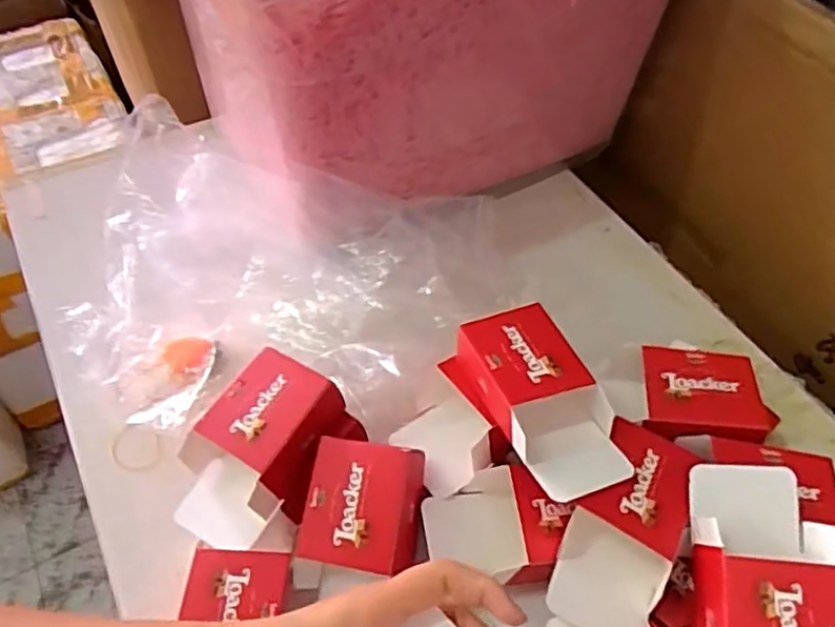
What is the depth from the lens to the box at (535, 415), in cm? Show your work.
Opposite edges: (489, 316), (603, 489)
Physical size parallel to the image plane ~ 17.1 cm
Size in the image = sqrt((603 - 489)**2 + (489 - 316)**2) = 207 px
Focal length ~ 690 px
Depth = focal length * physical size / size in the image = 690 * 17.1 / 207 = 57.0 cm
